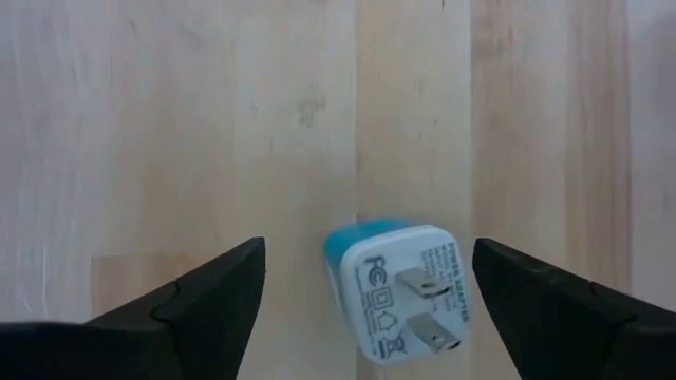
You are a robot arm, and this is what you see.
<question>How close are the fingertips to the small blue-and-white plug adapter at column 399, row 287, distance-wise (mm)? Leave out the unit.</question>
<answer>16</answer>
